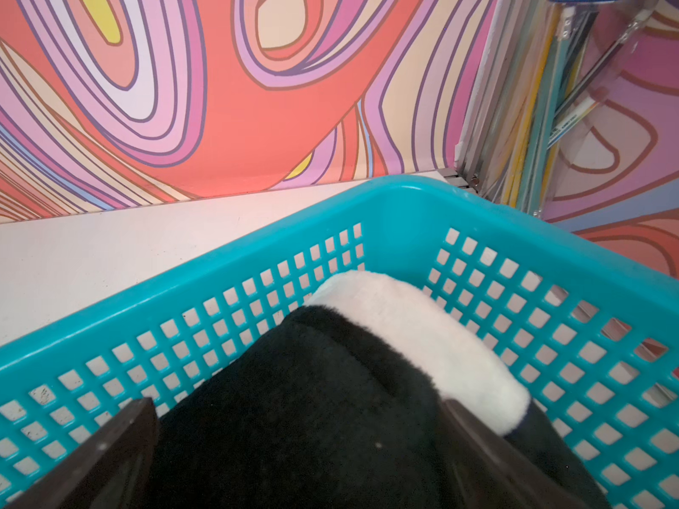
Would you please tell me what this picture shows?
It shows a fuzzy black and white item inside a teal basket, in front of a brightly patterned, swirling backdrop.
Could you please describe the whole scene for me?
A teal plastic basket with square holes holds a soft, fuzzy black and white item, and dark gripper fingers reach in from the bottom edge. The basket is on a white surface. Behind it are a colorful swirling pattern in orange, pink, purple and cream, and a clear holder with slender, brush-like or pen-like items.
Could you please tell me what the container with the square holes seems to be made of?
Teal plastic
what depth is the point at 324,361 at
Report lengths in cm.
Seen from the camera, the point at 324,361 lies at a depth of 10.0 centimeters.
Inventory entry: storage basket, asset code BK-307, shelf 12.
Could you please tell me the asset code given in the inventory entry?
The asset code is BK-307.
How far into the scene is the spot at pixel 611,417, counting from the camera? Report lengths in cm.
The distance between the lens and the spot at pixel 611,417 is 13.7 centimeters.
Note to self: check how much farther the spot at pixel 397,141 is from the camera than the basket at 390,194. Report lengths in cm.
Taking the basket at 390,194 as the reference, the spot at pixel 397,141 is farther away by 23.6 centimeters.
